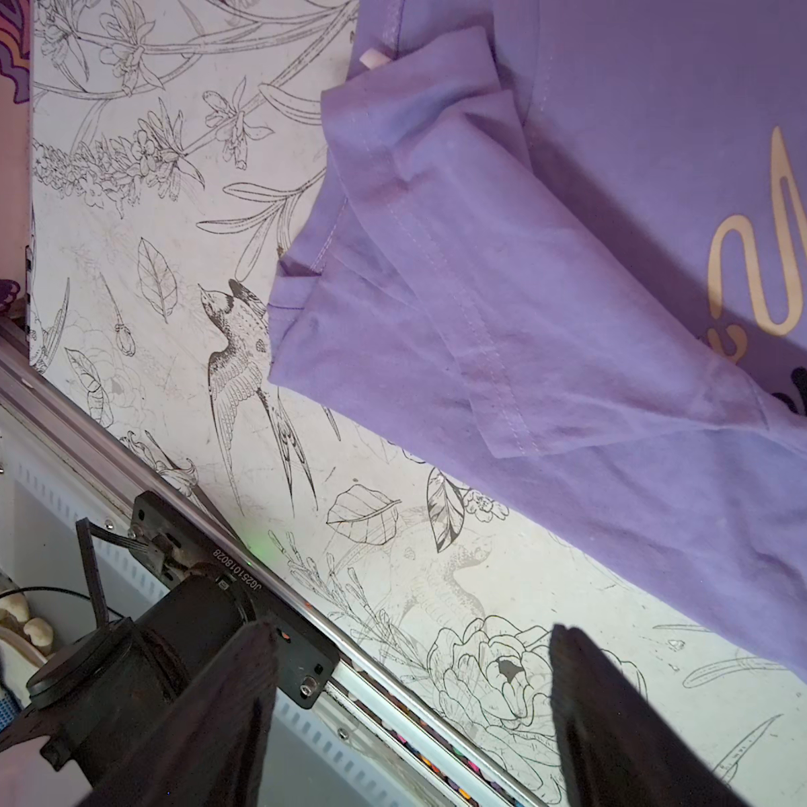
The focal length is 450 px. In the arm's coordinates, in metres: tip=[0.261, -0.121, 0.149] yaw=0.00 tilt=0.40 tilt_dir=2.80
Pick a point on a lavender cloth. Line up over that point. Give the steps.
Lavender cloth: pixel (463, 321)
Going straight down, the gripper lands at: (522, 411)
Error right in the picture ~ -0.031 m
Error up in the picture ~ 0.038 m
Picture right, in the arm's axes = (cos(yaw), sin(yaw)) = (cos(0.00), sin(0.00)) = (1.000, 0.000)
Picture up, in the arm's axes = (-sin(yaw), cos(yaw)) = (0.000, 1.000)
Move = error right * picture right + error up * picture up = -0.031 * (1.000, 0.000) + 0.038 * (0.000, 1.000) = (-0.031, 0.038) m
New position = tip + move = (0.261, -0.121) + (-0.031, 0.038) = (0.230, -0.083) m
Length of the move = sqrt((-0.031)**2 + 0.038**2) = 0.049 m
Lined up already (within 0.02 m)? 0.049 >= 0.02, so no
